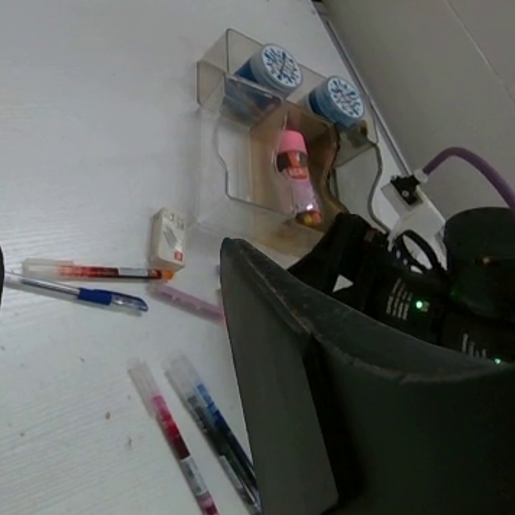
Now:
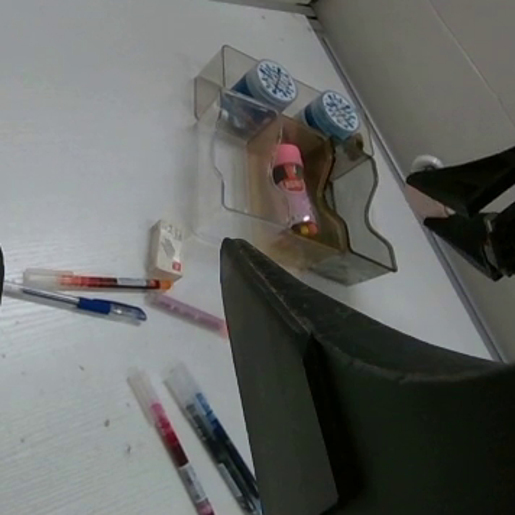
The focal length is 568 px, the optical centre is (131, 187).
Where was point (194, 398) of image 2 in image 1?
[195, 390]
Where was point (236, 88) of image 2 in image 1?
[240, 74]
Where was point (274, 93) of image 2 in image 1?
[278, 78]
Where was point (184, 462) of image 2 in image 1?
[185, 454]
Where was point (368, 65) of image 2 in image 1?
[372, 50]
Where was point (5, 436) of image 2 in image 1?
[4, 429]
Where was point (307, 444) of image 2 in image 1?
on the gripper
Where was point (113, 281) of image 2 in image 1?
[114, 271]
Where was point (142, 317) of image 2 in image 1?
[143, 308]
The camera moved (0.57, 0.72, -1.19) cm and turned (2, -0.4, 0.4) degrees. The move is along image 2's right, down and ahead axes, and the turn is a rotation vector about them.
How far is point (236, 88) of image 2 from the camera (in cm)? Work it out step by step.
Same point in image 1: (240, 74)
Lens distortion: small
Without the rotation = (240, 74) rotated by (-2, 0.4, -0.4) degrees = (243, 94)
Disparity in x = 243 - 236 = 7 px, too small to triangulate
Estimated depth ≈ 68.3 cm
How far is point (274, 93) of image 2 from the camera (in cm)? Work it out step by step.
Same point in image 1: (278, 78)
Lens distortion: small
Without the rotation = (278, 78) rotated by (-2, 0.4, -0.4) degrees = (281, 97)
Disparity in x = 281 - 274 = 7 px, too small to triangulate
Estimated depth ≈ 65.2 cm
